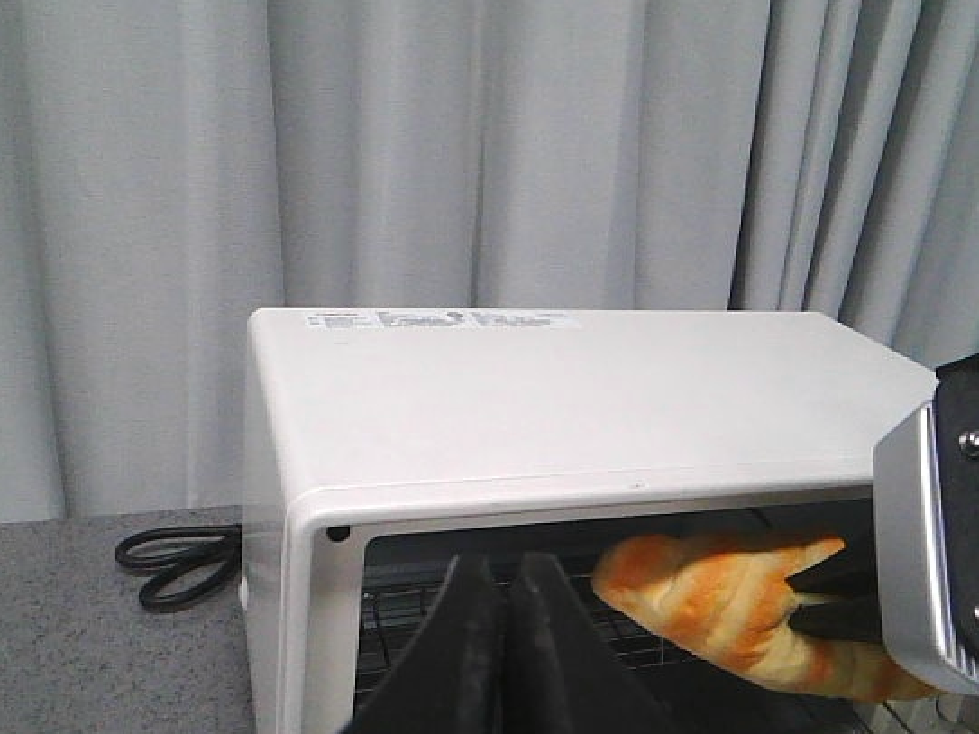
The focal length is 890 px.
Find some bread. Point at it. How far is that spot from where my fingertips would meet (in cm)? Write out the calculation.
Where the fingertips would meet: at (504, 620), depth ≈ 11.6 cm
Bread: at (709, 592), depth ≈ 33.4 cm
Forward = object depth − fingertip depth = 33.4 − 11.6 = 21.8 cm
Right of the fingertips ≈ 7.6 cm
Down from the fingertips ≈ 5.1 cm
Straight-line distance = √(forward² + right² + down²) = √(21.8² + 7.6² + 5.1²) = 23.6 cm
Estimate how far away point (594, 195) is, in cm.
66.5
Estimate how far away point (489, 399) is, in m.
0.379
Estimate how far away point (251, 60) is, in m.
0.552
